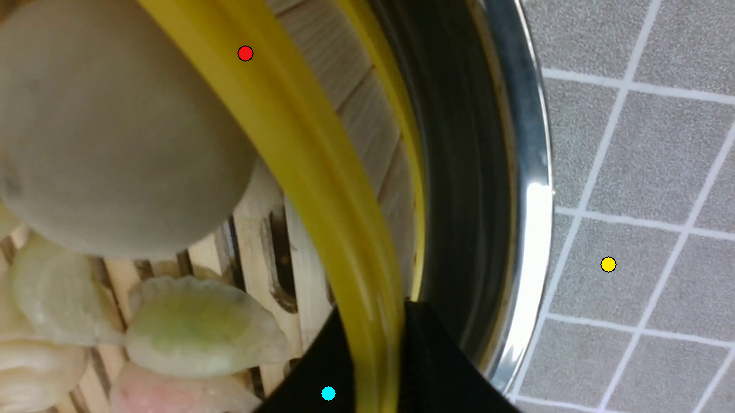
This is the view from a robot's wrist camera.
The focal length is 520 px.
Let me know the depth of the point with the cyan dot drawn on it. 3.1 inches from the camera.
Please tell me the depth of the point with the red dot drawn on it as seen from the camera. The camera is 2.4 inches from the point with the red dot drawn on it.
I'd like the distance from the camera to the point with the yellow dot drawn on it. That's 9.0 inches.
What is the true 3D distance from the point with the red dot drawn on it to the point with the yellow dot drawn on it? I get 8.2 inches.
